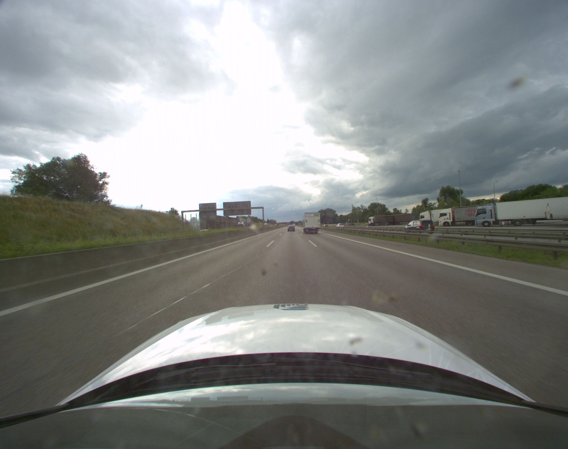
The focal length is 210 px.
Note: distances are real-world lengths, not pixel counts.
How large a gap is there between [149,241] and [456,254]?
14.2 m

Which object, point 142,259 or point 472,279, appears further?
point 142,259

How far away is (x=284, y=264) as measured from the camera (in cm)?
815

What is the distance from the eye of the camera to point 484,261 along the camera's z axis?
7928 millimetres

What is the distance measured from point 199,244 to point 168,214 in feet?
239

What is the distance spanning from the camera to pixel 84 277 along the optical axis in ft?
20.2

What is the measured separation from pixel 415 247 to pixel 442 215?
43.1 m

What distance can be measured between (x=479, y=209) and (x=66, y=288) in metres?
50.7

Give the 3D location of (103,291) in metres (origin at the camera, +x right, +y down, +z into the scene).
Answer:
(-4.51, 1.65, 5.18)

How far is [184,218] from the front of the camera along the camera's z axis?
7700 centimetres

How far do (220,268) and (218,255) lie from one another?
356 centimetres

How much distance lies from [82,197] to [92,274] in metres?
86.7

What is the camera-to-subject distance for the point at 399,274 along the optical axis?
245 inches

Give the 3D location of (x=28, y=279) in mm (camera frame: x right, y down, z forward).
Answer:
(-6017, 1281, 4931)

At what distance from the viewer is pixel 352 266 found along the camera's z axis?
7.48 m

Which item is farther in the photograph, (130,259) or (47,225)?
(47,225)

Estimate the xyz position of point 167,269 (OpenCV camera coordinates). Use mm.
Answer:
(-4377, 1662, 7693)

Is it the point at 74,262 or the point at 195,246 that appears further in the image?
the point at 195,246

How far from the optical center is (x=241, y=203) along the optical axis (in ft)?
219

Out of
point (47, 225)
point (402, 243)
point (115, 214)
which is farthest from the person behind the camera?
point (115, 214)

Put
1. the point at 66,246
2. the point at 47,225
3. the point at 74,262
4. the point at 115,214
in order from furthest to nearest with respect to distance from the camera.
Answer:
the point at 115,214, the point at 47,225, the point at 66,246, the point at 74,262

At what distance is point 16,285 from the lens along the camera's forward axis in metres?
4.71

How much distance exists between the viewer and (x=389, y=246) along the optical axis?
13323 millimetres
